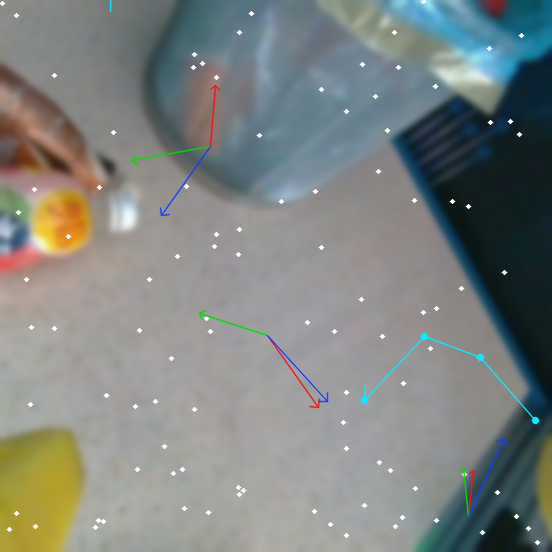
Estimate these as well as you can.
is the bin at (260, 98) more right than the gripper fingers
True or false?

false

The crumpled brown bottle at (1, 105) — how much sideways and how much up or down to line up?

left by 8.2 in and up by 0.6 in

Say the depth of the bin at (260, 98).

about 15.8 in

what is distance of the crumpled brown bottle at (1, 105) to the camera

about 13.7 in

